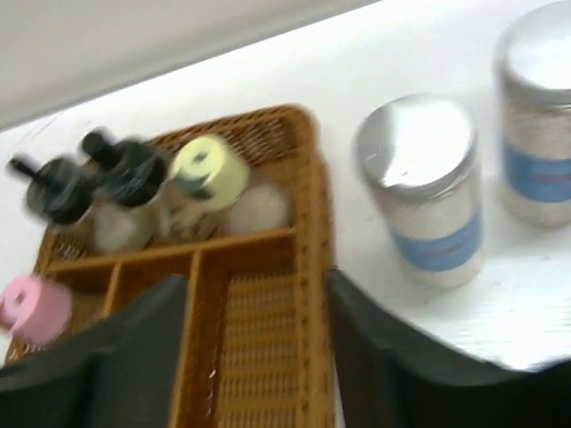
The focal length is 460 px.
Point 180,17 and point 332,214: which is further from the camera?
Point 180,17 is the more distant one.
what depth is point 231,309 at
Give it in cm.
Roughly 39.1 cm from the viewpoint.
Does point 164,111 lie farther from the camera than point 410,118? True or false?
True
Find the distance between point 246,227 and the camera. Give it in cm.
Its depth is about 36.8 cm.
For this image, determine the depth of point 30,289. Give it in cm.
About 34.3 cm from the camera.
